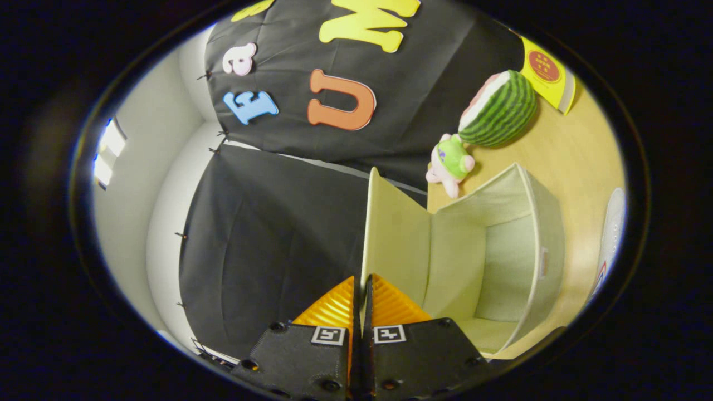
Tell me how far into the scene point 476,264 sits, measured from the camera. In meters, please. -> 0.295 m.
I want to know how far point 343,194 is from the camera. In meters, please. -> 1.034 m.
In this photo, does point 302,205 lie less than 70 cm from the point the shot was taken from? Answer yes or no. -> No.
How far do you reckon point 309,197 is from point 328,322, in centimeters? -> 97.0 cm.
